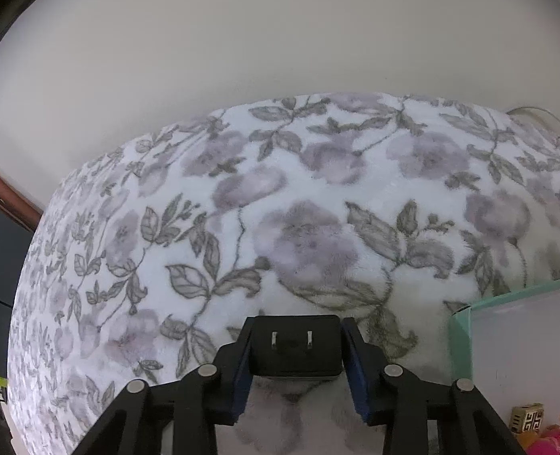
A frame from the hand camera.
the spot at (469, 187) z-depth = 6.0 inches
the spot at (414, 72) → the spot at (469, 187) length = 6.6 inches
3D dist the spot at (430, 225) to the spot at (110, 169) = 17.8 inches
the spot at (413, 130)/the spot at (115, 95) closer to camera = The spot at (413, 130)
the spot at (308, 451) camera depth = 3.9 inches
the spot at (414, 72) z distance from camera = 8.6 inches
